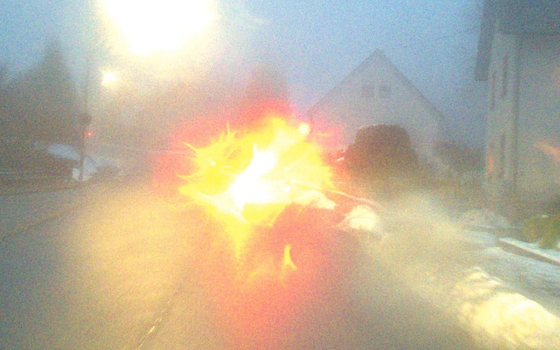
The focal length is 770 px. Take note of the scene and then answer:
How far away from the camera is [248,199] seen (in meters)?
20.0

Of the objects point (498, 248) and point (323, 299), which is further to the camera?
point (498, 248)

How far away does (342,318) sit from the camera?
7.49 metres

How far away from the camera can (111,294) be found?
863 centimetres

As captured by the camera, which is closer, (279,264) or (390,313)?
(390,313)

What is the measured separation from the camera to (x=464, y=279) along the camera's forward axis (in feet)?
27.4

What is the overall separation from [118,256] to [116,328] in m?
4.72

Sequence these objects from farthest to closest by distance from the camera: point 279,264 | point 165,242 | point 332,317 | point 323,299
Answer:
point 165,242 > point 279,264 > point 323,299 > point 332,317

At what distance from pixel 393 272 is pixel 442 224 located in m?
7.05

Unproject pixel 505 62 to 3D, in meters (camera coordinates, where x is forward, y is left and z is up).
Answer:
(27.38, -8.12, 3.87)

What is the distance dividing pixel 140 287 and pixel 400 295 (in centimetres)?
303

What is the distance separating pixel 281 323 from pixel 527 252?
6.43 m

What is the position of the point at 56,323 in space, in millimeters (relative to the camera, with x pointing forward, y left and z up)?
(7169, 2042, -1294)

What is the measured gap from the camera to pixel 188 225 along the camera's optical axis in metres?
17.4

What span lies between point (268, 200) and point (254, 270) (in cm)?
945

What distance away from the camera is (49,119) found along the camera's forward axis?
32392 millimetres

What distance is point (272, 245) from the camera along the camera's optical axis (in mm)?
13706

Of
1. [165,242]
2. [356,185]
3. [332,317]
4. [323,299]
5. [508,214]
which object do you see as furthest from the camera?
[356,185]

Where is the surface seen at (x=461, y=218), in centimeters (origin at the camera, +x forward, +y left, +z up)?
(1746, -416, -94)

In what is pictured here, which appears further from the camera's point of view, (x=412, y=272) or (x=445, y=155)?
(x=445, y=155)

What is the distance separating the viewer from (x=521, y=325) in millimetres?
6256

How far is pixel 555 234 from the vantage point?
1202cm

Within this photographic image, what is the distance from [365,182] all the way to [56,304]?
64.1 feet
